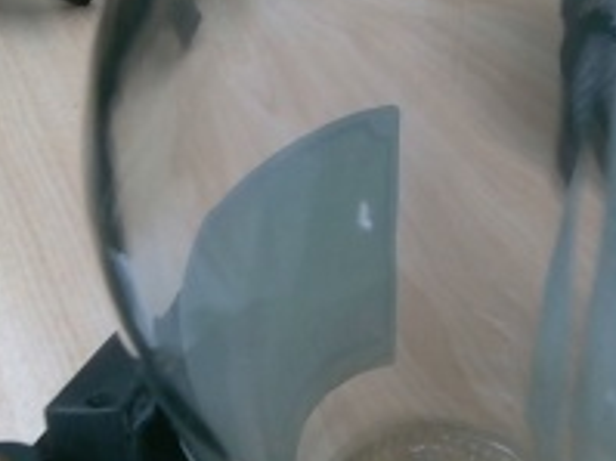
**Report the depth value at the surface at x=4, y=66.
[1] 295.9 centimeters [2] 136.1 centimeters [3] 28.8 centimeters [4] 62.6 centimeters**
3

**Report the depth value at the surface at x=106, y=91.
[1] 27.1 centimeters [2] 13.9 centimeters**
1

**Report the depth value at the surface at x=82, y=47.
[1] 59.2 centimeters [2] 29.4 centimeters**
2

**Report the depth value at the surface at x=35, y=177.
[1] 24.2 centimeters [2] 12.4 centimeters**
1

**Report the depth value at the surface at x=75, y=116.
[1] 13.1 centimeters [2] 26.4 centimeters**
2

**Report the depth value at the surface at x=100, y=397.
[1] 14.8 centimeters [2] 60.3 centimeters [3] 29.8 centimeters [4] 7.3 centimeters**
4

